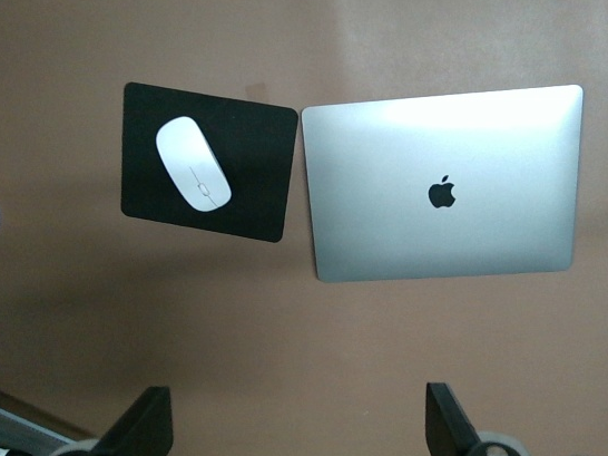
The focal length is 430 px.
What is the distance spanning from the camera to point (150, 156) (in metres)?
0.528

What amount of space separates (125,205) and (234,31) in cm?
24.9

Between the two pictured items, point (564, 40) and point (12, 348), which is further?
point (12, 348)

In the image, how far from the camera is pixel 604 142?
0.455 meters

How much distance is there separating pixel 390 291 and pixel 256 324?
181mm

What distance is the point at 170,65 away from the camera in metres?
0.498

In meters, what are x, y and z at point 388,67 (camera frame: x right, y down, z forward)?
(0.092, -0.175, 0.466)

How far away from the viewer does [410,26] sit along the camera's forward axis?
0.452 m

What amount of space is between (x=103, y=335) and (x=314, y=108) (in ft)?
1.388

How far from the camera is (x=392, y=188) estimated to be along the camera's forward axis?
0.495 m

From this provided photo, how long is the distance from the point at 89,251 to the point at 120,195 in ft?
0.301

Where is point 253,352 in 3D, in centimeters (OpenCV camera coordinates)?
(-6.8, 16.9, 58.6)

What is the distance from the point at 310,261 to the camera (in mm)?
539

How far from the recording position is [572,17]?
42.7 cm

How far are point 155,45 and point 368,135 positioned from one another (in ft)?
0.852

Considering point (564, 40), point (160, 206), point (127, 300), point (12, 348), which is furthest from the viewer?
point (12, 348)

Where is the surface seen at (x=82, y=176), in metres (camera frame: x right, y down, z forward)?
(-0.273, -0.063, 0.549)

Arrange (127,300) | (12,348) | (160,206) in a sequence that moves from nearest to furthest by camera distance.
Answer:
(160,206), (127,300), (12,348)

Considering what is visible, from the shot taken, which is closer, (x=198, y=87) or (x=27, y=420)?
(x=198, y=87)

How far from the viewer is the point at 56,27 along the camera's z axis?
1.652 feet

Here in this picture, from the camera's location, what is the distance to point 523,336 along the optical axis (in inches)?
20.80

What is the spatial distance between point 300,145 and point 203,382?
1.173 feet

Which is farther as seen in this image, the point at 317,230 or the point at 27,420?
the point at 27,420
